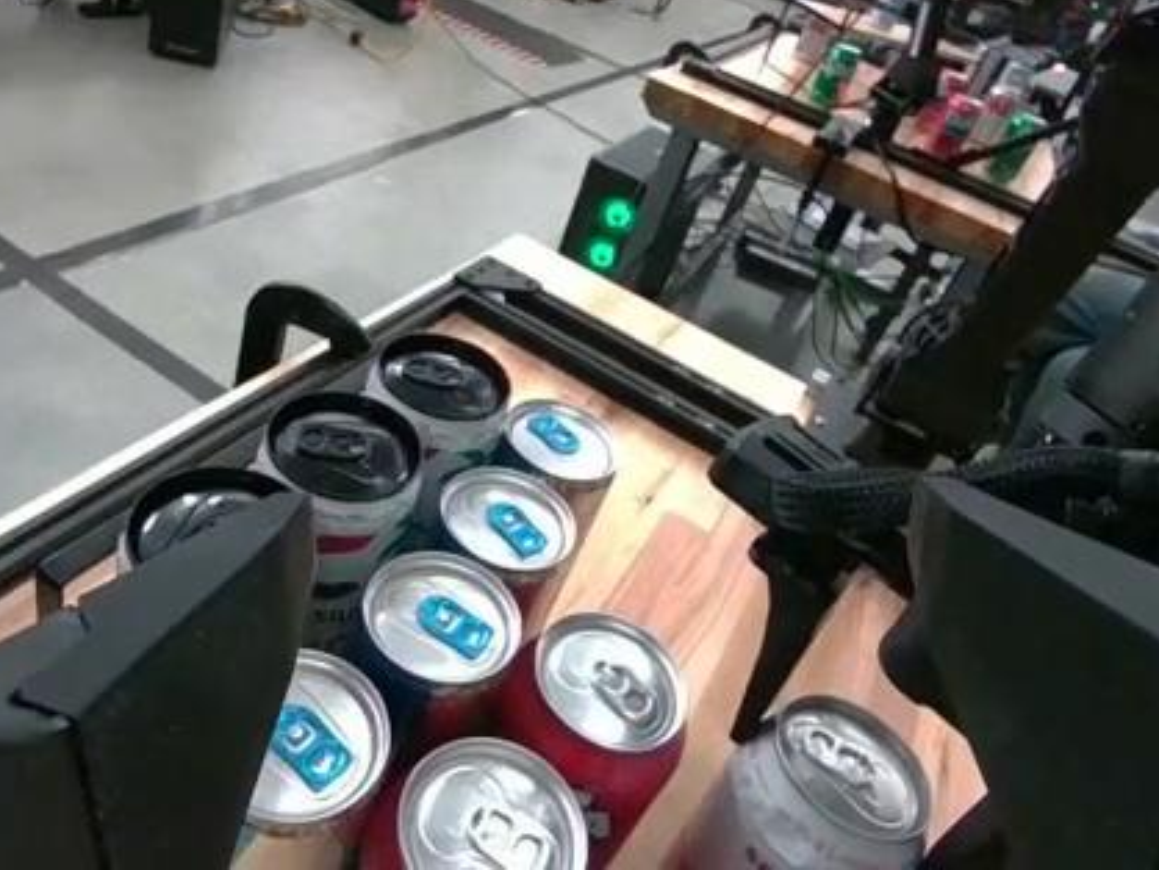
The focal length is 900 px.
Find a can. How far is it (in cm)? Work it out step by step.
Pixel: (591, 705)
Edges: (545, 633), (656, 796)
Span in the image = sqrt((656 - 545)^2 + (796 - 633)^2) = 197 px
Physical span: about 6.4 cm
Depth = focal length * physical span / span in the image = 900 * 6.4 / 197 = 29.2 cm
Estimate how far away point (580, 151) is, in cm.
381.3
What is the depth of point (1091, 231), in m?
0.480
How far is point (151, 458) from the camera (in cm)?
54.0
